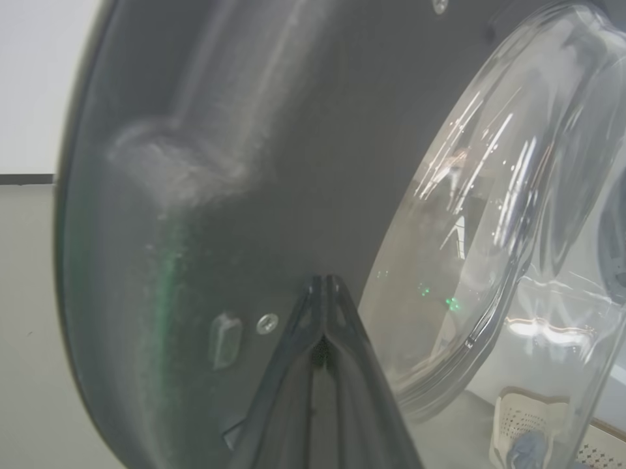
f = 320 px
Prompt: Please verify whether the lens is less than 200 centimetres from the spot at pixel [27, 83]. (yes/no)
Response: Yes.

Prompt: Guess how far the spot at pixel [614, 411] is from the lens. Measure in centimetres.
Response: 45.0 centimetres.

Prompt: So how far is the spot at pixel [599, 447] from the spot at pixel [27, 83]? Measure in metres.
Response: 1.305 metres.

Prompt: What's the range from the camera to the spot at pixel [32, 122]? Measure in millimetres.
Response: 786 millimetres.

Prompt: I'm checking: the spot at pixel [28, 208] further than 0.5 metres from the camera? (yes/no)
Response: Yes.

